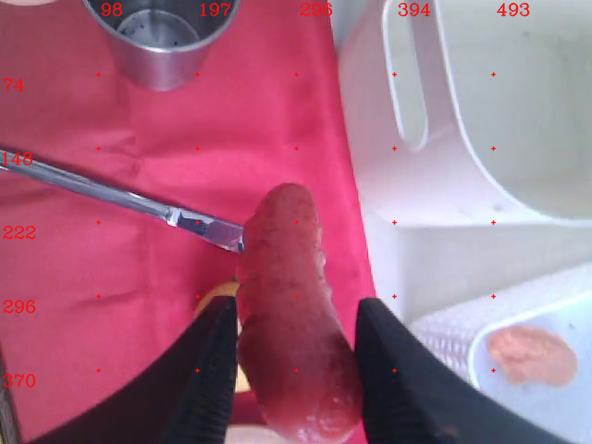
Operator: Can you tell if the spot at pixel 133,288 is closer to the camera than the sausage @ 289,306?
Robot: no
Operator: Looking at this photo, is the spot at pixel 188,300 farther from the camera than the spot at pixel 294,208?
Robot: yes
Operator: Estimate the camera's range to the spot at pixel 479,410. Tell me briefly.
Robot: 70 mm.
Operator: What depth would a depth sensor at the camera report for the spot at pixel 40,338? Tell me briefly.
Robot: Roughly 256 mm.
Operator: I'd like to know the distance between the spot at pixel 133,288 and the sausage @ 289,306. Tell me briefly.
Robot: Looks like 182 mm.
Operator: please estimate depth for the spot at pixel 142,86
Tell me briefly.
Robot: I'd estimate 286 mm.
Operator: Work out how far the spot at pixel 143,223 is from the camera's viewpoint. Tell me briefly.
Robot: Roughly 277 mm from the viewpoint.
